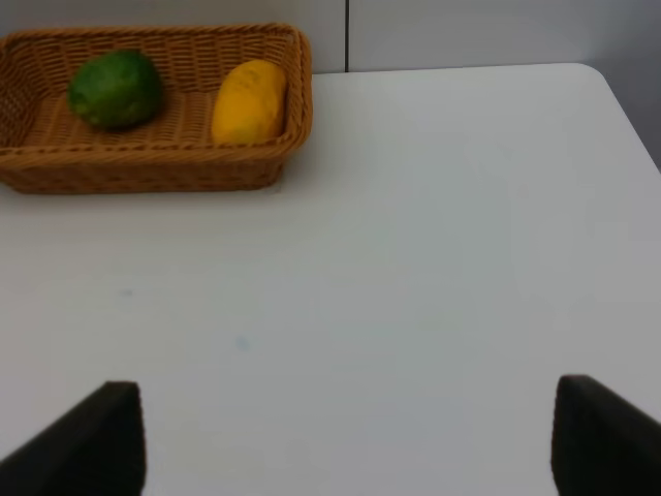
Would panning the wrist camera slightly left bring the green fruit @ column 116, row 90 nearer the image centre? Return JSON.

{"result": "yes"}

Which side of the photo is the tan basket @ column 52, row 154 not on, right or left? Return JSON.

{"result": "right"}

